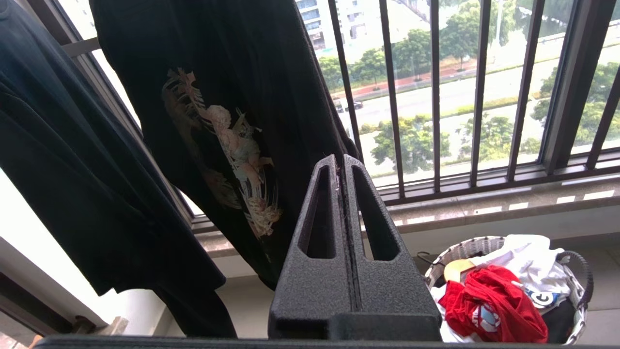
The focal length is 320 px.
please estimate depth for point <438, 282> 951 millimetres
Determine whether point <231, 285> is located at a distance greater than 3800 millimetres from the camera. nope
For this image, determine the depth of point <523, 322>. 625 millimetres
